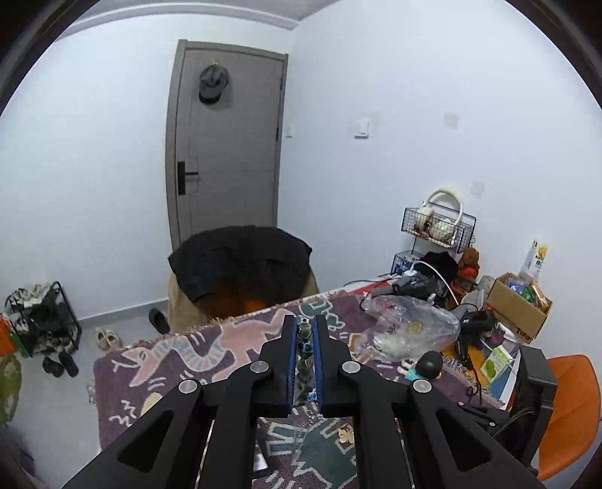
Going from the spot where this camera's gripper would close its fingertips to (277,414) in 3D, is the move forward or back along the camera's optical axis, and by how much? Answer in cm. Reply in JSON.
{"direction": "back", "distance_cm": 6.5}

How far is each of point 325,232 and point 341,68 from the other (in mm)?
1076

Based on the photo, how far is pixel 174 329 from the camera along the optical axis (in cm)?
65.9

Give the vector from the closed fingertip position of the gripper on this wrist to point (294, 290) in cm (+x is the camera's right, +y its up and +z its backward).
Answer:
(-2.7, -6.3, -64.5)

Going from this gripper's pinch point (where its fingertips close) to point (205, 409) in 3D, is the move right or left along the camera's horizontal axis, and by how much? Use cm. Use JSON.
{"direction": "left", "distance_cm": 3.2}

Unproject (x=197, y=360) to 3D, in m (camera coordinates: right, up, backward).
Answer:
(-0.245, -0.230, -0.463)

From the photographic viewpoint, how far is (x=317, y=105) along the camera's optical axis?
49.32 inches

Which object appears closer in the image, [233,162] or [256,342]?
[256,342]

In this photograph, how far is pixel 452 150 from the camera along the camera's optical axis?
2.295ft

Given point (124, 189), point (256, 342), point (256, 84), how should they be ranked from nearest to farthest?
point (256, 342), point (124, 189), point (256, 84)

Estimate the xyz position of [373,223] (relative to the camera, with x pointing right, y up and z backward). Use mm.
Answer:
(364, 196, -1142)

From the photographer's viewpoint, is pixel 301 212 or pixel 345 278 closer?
pixel 345 278

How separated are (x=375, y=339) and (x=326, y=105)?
1333 millimetres

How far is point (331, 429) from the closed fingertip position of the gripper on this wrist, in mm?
355

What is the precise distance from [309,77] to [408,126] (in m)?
0.891

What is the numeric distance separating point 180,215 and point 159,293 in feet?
2.143

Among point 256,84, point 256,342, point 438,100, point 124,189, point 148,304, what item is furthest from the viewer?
point 148,304

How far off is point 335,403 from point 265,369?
1.10 inches

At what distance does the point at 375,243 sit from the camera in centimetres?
116.2

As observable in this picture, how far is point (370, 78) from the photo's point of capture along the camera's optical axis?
88.9 centimetres

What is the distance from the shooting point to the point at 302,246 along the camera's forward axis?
2.845 ft

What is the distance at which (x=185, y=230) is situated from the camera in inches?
60.63

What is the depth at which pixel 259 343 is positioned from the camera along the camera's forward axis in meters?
0.539

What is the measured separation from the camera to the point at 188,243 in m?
0.713

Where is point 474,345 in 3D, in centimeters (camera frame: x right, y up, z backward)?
(52.0, -25.3, -52.6)

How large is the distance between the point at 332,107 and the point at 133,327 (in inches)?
82.47

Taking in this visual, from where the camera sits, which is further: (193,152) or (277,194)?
(277,194)
